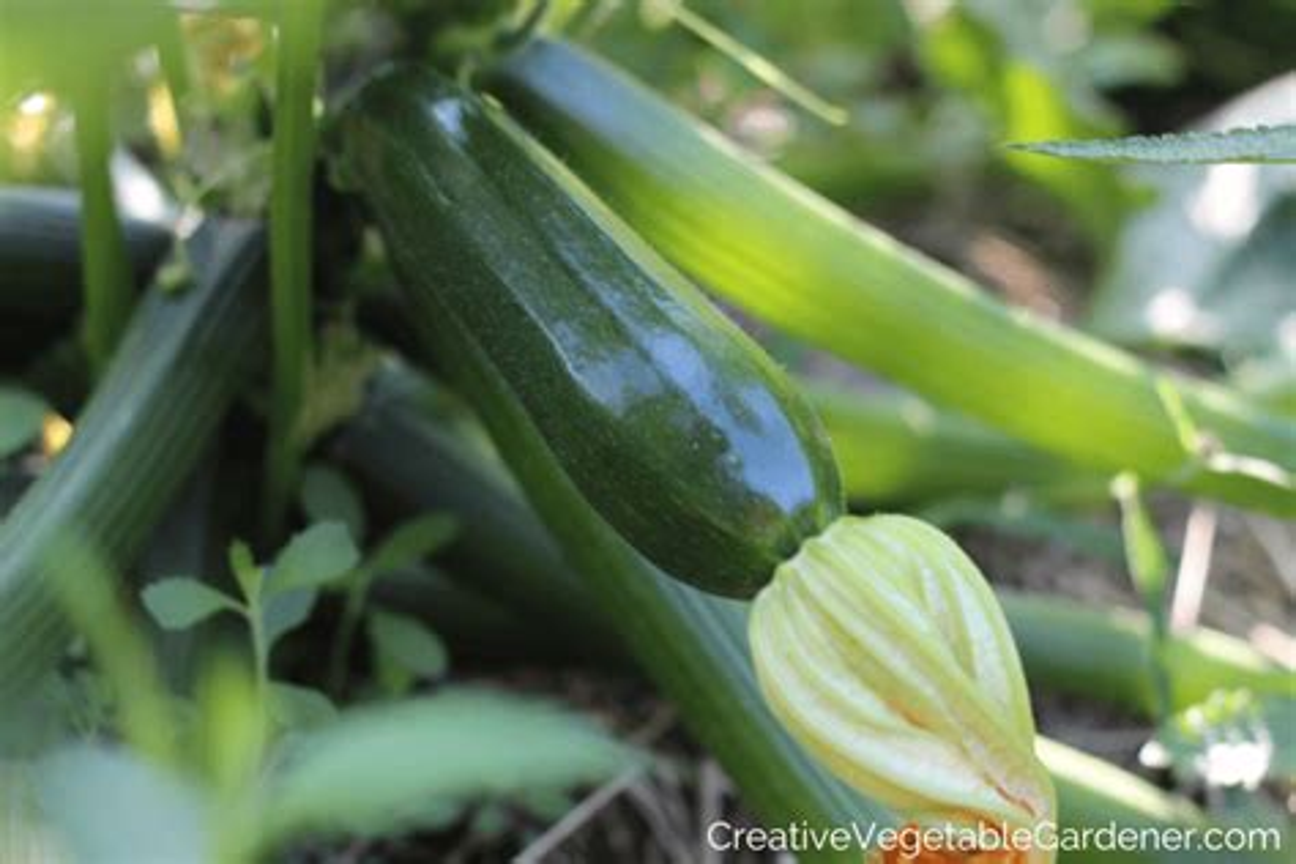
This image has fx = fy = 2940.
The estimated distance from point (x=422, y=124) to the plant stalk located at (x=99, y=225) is 106 millimetres.
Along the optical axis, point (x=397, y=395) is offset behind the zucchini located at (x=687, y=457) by 282 millimetres.
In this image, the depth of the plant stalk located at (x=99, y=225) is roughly 866 millimetres.
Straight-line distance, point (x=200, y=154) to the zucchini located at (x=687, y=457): 273 millimetres.
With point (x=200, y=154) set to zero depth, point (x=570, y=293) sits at -169 millimetres.
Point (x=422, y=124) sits 834 millimetres from the camera.
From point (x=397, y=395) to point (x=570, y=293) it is 252 millimetres.
